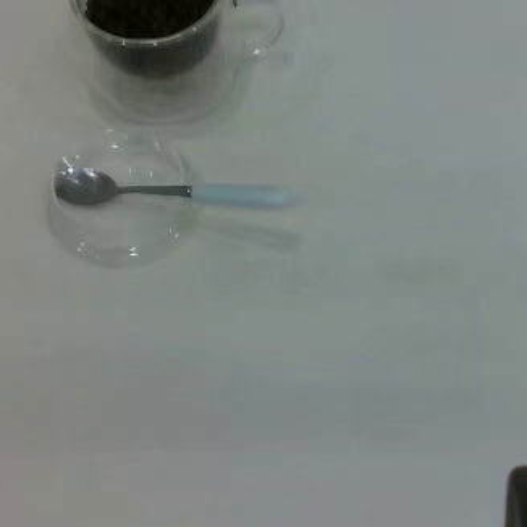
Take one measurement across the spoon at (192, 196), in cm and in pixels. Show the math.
Actual span ≈ 13.5 cm
Endpoints: (53, 183), (288, 206)
Span in pixels = √((288 - 53)² + (206 - 183)²) = 236 px
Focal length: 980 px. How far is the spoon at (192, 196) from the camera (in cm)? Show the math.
Depth = focal length × actual span / span in pixels = 980 × 13.5 / 236 = 56.1 cm
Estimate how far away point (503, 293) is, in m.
0.537
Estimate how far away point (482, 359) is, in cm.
51.6
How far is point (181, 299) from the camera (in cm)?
53.3
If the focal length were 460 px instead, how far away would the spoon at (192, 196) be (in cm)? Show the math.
Depth = focal length × actual span / span in pixels = 460 × 13.5 / 236 = 26.3 cm
